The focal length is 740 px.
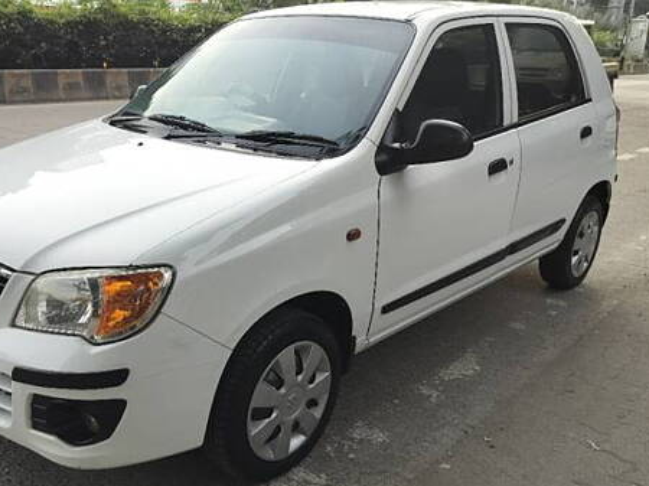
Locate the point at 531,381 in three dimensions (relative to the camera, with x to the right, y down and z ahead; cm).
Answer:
(101, 68, 367)

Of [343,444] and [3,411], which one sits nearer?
[3,411]

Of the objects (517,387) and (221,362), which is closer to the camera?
(221,362)

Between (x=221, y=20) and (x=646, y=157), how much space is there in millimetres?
9825

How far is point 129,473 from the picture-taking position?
2.72m

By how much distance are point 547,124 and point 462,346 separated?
1284mm

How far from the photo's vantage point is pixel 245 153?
285 cm

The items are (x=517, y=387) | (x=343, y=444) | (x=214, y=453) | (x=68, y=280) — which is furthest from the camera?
(x=517, y=387)

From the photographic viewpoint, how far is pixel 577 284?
5.05 metres

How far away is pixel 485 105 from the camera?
363 cm

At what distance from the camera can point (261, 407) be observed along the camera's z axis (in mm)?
2564

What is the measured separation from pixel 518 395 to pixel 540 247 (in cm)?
110

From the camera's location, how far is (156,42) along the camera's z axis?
15.0 meters

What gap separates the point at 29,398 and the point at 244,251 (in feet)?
2.58

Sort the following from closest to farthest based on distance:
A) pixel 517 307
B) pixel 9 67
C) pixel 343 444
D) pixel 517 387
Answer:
pixel 343 444 < pixel 517 387 < pixel 517 307 < pixel 9 67

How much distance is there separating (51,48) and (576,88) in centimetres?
1117

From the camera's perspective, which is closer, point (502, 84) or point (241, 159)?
point (241, 159)

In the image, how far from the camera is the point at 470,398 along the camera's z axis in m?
3.46

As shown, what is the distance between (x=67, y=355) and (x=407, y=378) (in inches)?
77.5

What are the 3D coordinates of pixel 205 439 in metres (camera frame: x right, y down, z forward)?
(-0.40, 0.66, 2.45)

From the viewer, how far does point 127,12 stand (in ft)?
47.4

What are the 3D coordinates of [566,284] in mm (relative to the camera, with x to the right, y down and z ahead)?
(1563, 274, 4887)

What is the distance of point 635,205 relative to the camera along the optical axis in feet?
24.7
